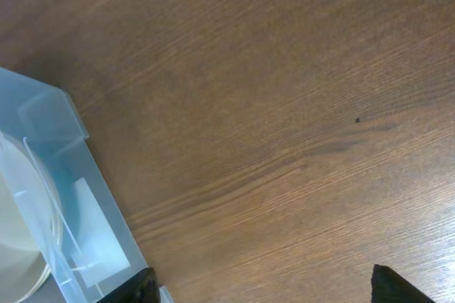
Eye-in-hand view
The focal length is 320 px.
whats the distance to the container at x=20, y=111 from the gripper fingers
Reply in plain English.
The container at x=20, y=111 sits 32.1 cm from the gripper's fingertips.
